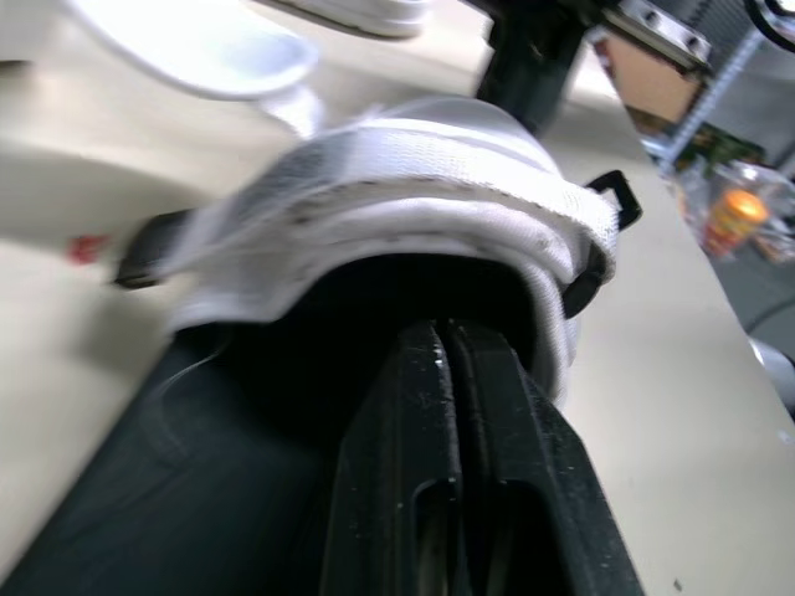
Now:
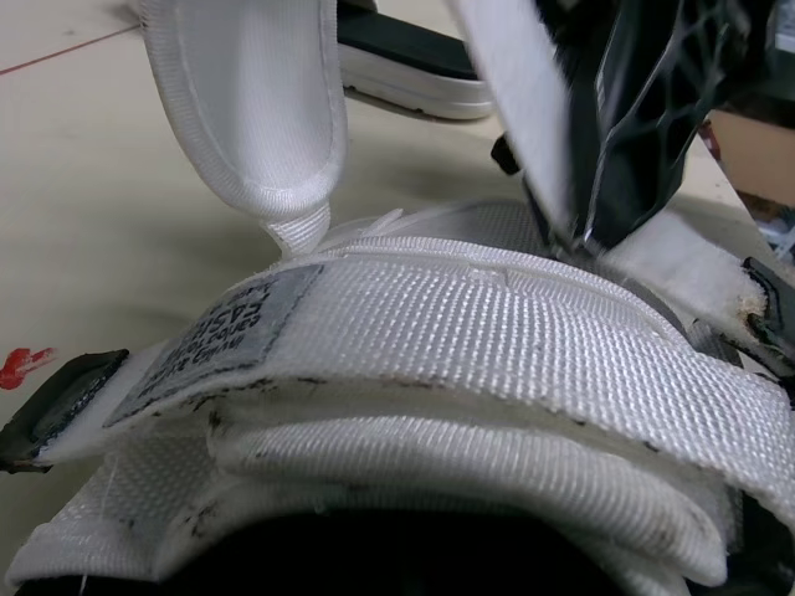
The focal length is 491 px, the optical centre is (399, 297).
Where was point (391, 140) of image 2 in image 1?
[337, 55]
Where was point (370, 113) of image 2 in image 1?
[314, 29]
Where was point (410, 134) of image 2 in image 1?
[352, 49]
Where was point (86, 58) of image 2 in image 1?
out of view
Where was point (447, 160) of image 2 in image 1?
[387, 73]
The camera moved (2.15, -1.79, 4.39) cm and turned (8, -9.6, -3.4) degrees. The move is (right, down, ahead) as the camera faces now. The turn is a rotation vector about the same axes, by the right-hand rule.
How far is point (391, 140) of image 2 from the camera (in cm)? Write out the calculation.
Same point in image 1: (337, 55)
Lens distortion: small
Corrected for the turn = (337, 55) rotated by (-8, 9.6, 3.4) degrees = (432, 136)
Disparity in x = 432 − 391 = 41 px
Pixels from centre = 432 − 399 = 33 px
Depth = (focal length × move right − pixels from centre × move ahead) ÷ disparity = (491 × 2.15 − 33 × 4.39) ÷ 41 = (1055.65 − 144.87) ÷ 41 = 910.78 ÷ 41 = 22.2 cm
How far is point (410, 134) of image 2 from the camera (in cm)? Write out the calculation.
Same point in image 1: (352, 49)
Lens distortion: small
Corrected for the turn = (352, 49) rotated by (-8, 9.6, 3.4) degrees = (447, 130)
Disparity in x = 447 − 410 = 37 px
Pixels from centre = 447 − 399 = 48 px
Depth = (focal length × move right − pixels from centre × move ahead) ÷ disparity = (491 × 2.15 − 48 × 4.39) ÷ 37 = (1055.65 − 210.72) ÷ 37 = 844.93 ÷ 37 = 22.8 cm
